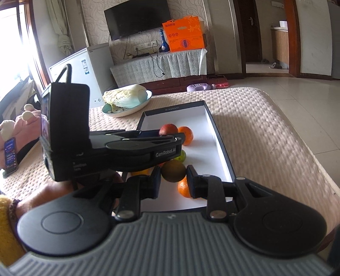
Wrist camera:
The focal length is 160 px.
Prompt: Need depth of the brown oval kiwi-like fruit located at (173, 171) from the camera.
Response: ~128 millimetres

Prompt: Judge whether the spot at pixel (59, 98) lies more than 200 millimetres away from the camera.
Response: no

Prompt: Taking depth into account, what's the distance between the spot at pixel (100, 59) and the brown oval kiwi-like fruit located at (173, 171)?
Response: ~2156 millimetres

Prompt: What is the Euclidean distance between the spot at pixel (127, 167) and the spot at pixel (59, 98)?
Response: ~80 millimetres

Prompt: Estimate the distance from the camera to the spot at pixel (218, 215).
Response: ~56 millimetres

